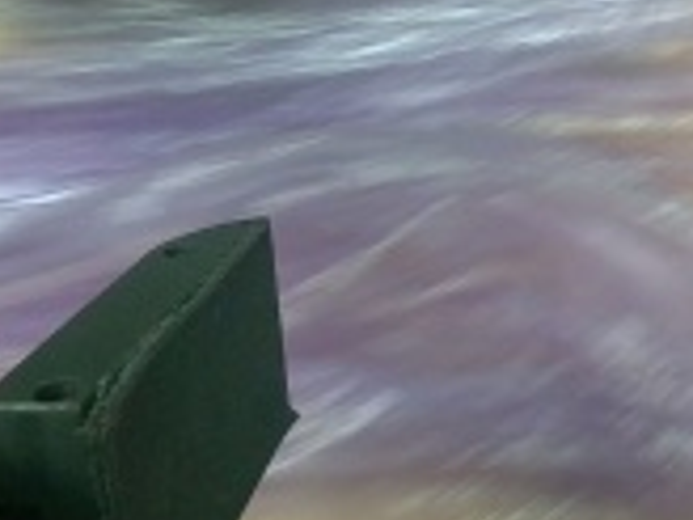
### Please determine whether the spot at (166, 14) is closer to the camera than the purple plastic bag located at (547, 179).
no

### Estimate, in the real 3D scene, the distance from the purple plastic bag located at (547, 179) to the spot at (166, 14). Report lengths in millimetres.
The distance of the purple plastic bag located at (547, 179) from the spot at (166, 14) is about 89 millimetres.

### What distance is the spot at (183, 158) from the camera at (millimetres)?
The range from the camera to the spot at (183, 158) is 178 millimetres.

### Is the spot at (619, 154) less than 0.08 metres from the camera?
no

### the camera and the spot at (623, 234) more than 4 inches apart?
yes

